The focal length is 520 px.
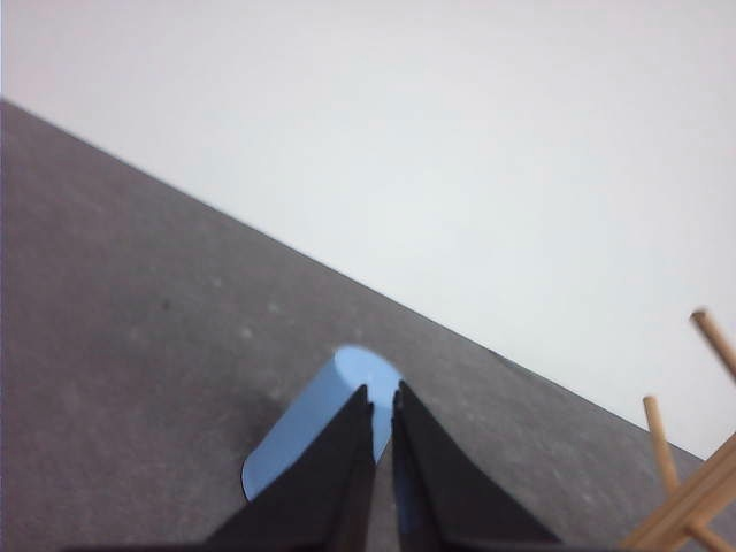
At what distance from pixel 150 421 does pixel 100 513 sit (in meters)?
0.079

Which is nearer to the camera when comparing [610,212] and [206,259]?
[206,259]

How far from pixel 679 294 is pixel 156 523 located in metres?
0.818

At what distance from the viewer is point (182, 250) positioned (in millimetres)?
583

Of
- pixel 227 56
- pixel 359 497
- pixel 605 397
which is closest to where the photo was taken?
pixel 359 497

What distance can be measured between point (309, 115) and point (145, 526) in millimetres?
538

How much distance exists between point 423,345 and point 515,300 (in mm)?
191

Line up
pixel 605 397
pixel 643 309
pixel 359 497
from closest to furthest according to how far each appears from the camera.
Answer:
1. pixel 359 497
2. pixel 643 309
3. pixel 605 397

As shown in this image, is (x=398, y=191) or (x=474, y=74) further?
(x=398, y=191)

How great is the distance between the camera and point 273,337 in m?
0.531

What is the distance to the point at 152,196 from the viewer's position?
65.6 centimetres

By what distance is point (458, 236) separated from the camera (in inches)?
30.52

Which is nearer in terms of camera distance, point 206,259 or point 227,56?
point 206,259

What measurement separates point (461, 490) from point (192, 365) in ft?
1.273

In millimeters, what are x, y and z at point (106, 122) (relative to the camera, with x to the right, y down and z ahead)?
(-358, -198, 681)

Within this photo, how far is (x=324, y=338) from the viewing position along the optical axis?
587 millimetres

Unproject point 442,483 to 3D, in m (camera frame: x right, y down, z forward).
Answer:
(0.009, 0.033, 0.083)

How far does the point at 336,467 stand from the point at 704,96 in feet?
2.739

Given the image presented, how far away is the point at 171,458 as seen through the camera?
341 mm

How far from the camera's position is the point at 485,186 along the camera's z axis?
75.1cm

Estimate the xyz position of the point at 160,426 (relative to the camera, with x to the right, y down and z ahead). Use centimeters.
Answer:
(-15.1, 10.3, 35.8)

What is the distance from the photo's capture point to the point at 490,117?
0.716 meters

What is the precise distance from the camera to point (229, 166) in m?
0.714
